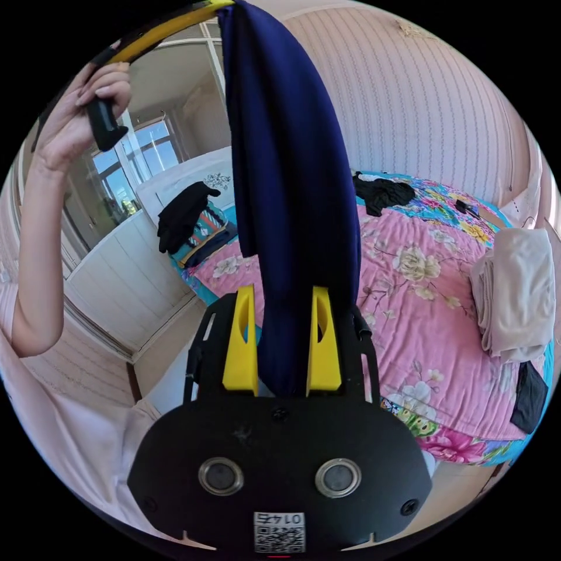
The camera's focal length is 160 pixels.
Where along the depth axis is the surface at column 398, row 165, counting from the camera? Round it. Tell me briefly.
121 cm from the camera.
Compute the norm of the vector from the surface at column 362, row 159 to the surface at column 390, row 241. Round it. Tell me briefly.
Somewhere around 164 cm.
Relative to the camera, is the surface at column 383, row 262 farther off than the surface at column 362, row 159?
No
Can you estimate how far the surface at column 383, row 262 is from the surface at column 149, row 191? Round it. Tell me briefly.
Estimated: 142 cm.
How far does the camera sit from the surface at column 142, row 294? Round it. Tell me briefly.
About 112 cm from the camera.
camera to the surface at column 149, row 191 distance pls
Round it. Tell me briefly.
79 cm, roughly.
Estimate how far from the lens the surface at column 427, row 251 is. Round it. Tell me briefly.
It's roughly 49 cm from the lens.
